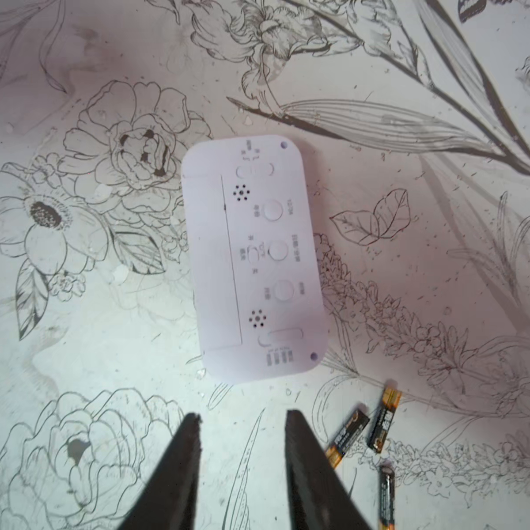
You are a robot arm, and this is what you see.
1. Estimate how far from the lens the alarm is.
176 mm
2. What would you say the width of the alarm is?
75 mm
